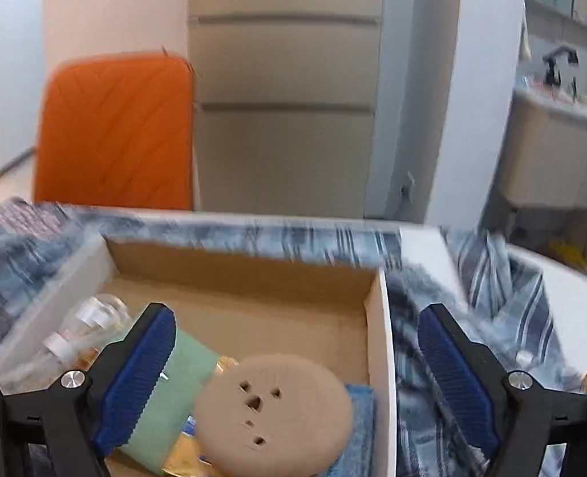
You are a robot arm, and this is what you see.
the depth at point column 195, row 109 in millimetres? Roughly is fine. 897 millimeters.
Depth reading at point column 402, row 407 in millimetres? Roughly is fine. 201 millimeters.
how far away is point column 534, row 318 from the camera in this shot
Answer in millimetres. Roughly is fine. 243 millimeters.
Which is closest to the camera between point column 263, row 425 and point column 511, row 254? Point column 263, row 425.
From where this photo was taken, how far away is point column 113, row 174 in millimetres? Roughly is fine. 479 millimeters.
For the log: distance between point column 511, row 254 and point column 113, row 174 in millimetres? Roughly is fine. 539 millimeters.
